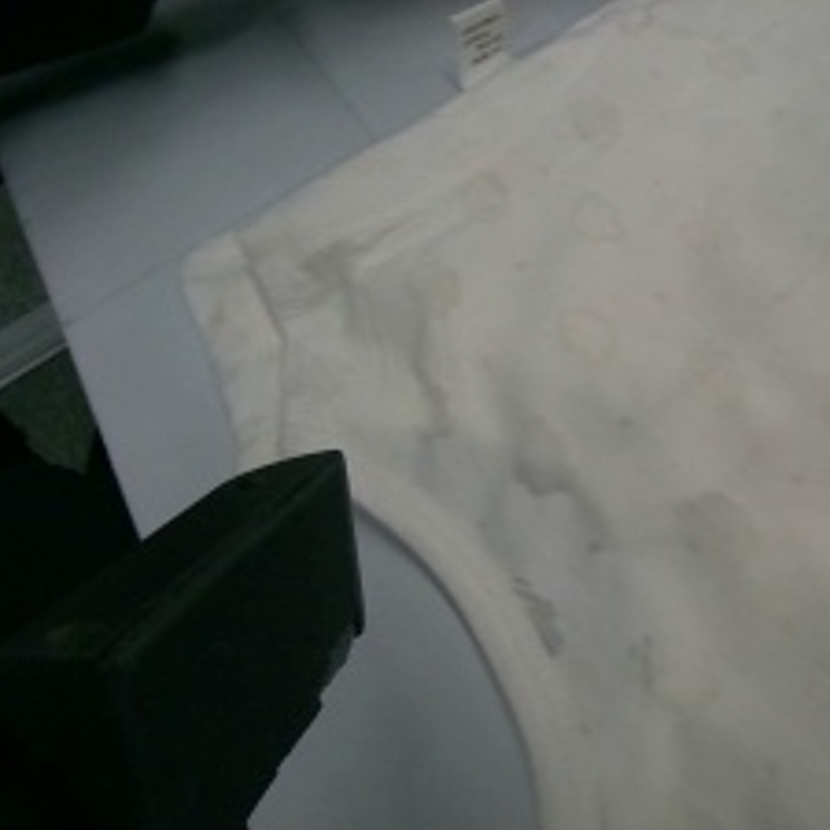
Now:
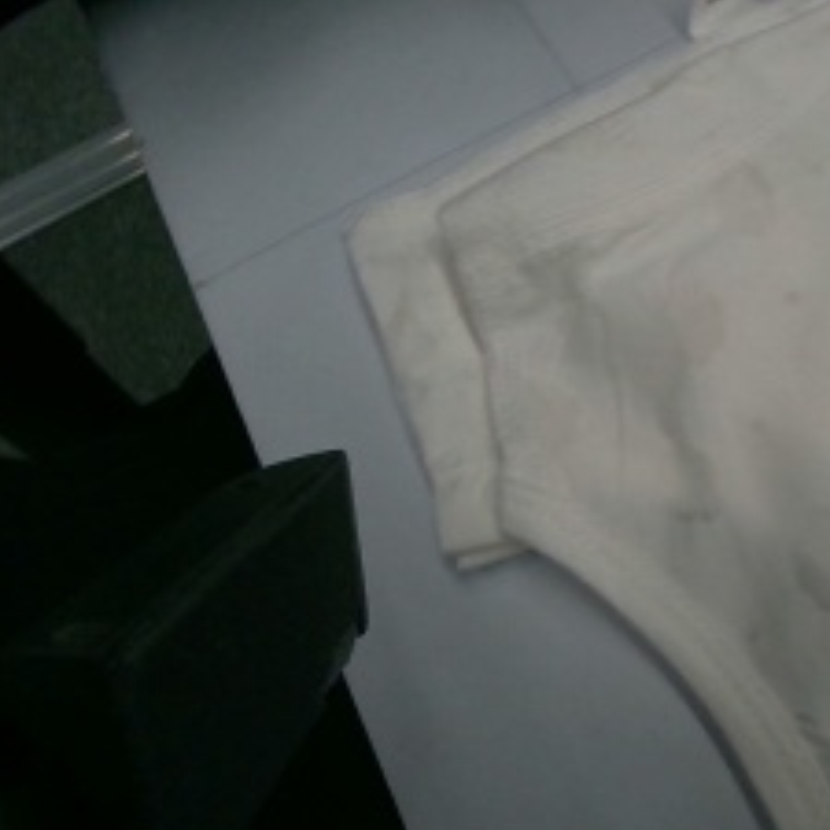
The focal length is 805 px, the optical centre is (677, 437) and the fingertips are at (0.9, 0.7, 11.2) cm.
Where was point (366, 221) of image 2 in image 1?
[194, 253]
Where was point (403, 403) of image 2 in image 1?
[219, 385]
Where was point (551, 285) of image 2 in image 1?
[329, 278]
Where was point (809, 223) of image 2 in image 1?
[534, 209]
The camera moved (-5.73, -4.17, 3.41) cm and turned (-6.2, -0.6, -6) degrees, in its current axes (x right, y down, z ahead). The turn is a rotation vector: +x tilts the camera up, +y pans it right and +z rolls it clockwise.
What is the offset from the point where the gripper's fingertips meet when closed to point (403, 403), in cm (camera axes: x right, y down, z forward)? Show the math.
In image 1: (219, 385)
Lens distortion: small
Corrected for the turn = (219, 385) rotated by (6.2, 0.6, 6) degrees = (235, 249)
Parallax in x = 235 − 403 = -168 px
Pixels from centre = 235 − 677 = -442 px
Depth = (focal length × move right − pixels from centre × move ahead) ÷ parallax = (805 × (-5.73) − (-442) × 3.41) ÷ (-168) = (-4612.65 − (-1507.22)) ÷ (-168) = -3105.43 ÷ (-168) = 18.5 cm
Right of the camera = (x − centre x) × depth ÷ focal length = (403 − 677) × 18.5 ÷ 805 = -6.3 cm
Down from the camera = (y − centre y) × depth ÷ focal length = (403 − 437) × 18.5 ÷ 805 = -0.8 cm
Offset = (right, down, depth) − fingertips = (-6.3, -0.8, 18.5) − (0.9, 0.7, 11.2) = (-7.2, -1.5, 7.3) cm
Between the fingers? no
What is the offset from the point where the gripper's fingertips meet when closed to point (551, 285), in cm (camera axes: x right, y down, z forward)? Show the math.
In image 1: (329, 278)
Lens distortion: small
Corrected for the turn = (329, 278) rotated by (6.2, 0.6, 6) degrees = (352, 150)
Parallax in x = 352 − 551 = -199 px
Pixels from centre = 352 − 677 = -325 px
Depth = (focal length × move right − pixels from centre × move ahead) ÷ parallax = (805 × (-5.73) − (-325) × 3.41) ÷ (-199) = (-4612.65 − (-1108.25)) ÷ (-199) = -3504.4 ÷ (-199) = 17.6 cm
Right of the camera = (x − centre x) × depth ÷ focal length = (551 − 677) × 17.6 ÷ 805 = -2.8 cm
Down from the camera = (y − centre y) × depth ÷ focal length = (285 − 437) × 17.6 ÷ 805 = -3.3 cm
Offset = (right, down, depth) − fingertips = (-2.8, -3.3, 17.6) − (0.9, 0.7, 11.2) = (-3.7, -4.0, 6.4) cm
Between the fingers? no
